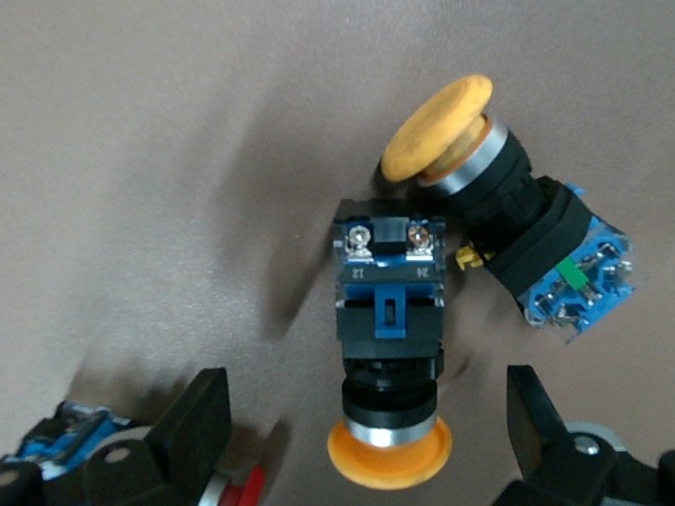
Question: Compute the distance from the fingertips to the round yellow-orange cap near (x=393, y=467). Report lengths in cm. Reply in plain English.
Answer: 2.8 centimetres.

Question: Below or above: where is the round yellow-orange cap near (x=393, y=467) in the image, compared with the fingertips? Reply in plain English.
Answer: In the image, the round yellow-orange cap near (x=393, y=467) is below the fingertips.

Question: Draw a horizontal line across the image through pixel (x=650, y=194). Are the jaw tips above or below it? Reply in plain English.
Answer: In the image, the jaw tips are below pixel (x=650, y=194).

